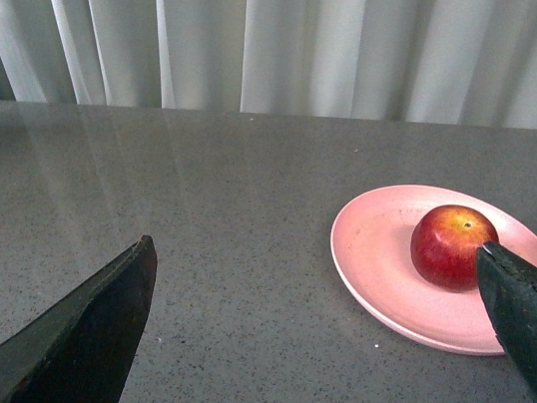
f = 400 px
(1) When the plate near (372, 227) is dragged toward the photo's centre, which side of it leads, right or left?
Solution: left
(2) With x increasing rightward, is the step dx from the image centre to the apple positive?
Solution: yes
